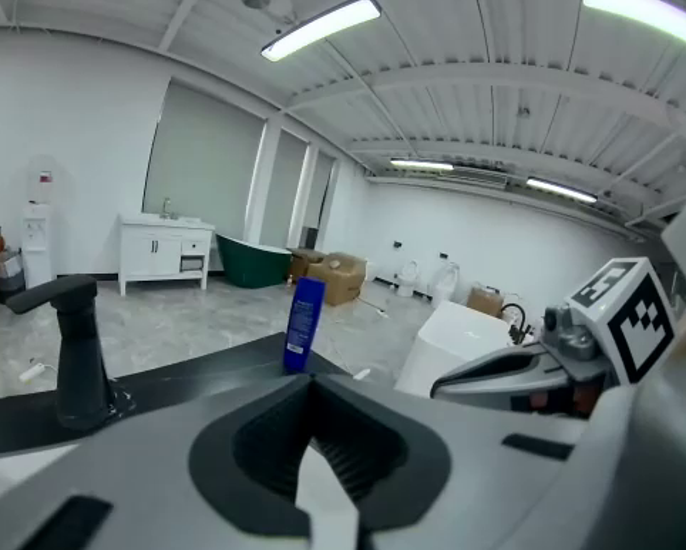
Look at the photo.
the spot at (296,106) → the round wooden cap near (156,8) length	not in this picture
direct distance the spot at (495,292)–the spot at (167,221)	5.40m
